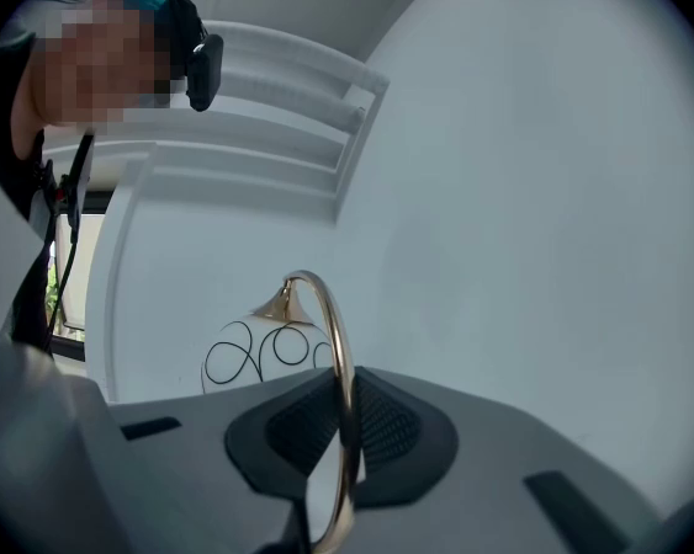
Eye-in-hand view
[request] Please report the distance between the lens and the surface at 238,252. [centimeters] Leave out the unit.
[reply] 66.4
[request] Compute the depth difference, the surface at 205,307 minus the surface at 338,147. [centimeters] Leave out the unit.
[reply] -30.0
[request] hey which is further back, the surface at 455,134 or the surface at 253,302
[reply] surface at 253,302
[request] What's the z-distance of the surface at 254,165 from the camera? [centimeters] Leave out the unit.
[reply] 75.1
